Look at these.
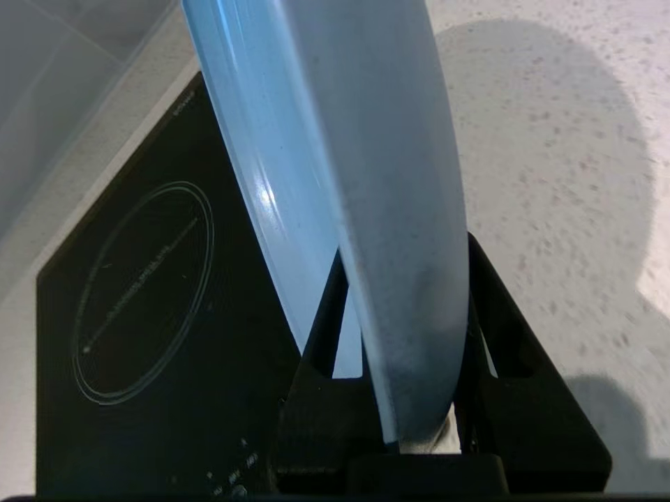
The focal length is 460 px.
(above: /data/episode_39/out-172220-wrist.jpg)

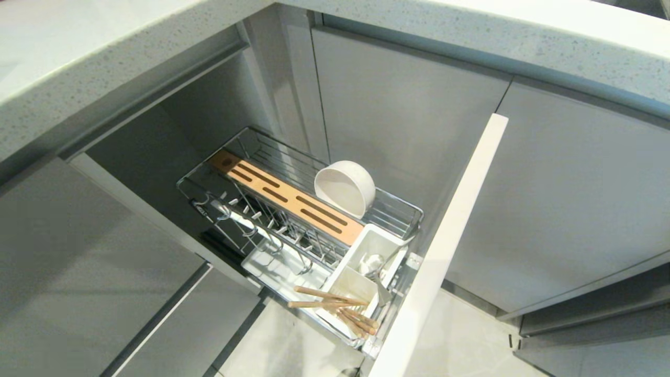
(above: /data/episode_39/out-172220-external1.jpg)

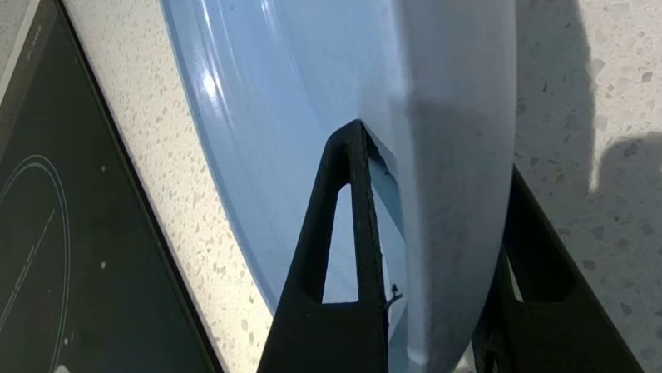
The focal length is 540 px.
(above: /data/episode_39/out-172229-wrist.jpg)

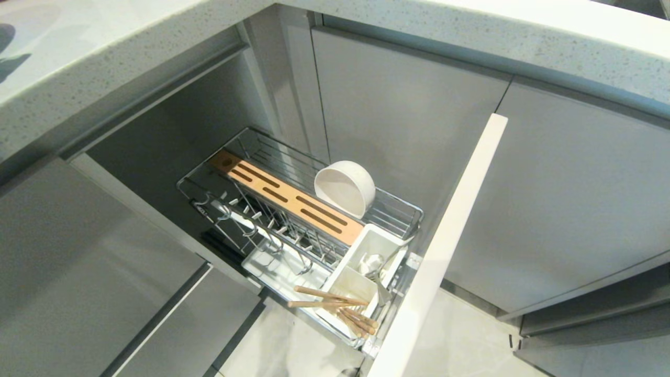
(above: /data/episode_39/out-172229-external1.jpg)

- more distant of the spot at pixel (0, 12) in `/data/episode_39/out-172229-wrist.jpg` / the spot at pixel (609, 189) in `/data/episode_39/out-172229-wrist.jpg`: The spot at pixel (0, 12) in `/data/episode_39/out-172229-wrist.jpg`
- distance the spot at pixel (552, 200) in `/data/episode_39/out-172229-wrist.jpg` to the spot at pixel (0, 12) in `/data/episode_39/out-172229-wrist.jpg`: 581 mm
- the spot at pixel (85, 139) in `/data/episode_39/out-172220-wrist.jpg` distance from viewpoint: 614 mm
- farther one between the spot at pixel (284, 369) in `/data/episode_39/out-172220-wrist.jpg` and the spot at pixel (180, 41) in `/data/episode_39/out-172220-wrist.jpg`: The spot at pixel (180, 41) in `/data/episode_39/out-172220-wrist.jpg`
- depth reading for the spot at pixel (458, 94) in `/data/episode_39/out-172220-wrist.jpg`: 264 mm
